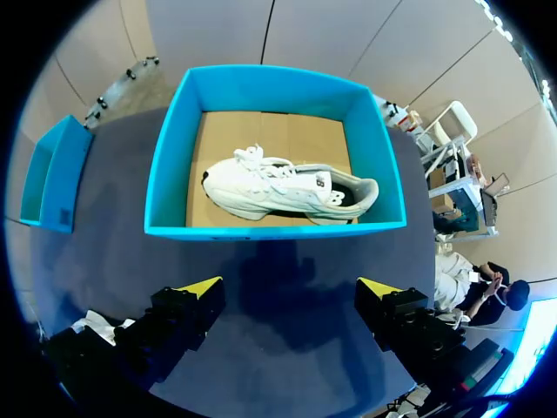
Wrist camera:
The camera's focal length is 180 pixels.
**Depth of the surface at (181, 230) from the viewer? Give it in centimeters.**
18.0 cm.

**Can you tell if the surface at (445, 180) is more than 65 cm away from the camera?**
Yes.

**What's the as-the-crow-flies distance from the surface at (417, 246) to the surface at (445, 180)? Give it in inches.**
35.1 in.

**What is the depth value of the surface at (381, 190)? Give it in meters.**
0.308 m.

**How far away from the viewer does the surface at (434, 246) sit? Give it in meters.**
0.444 m.

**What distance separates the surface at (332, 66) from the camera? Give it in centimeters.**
120.1 cm.

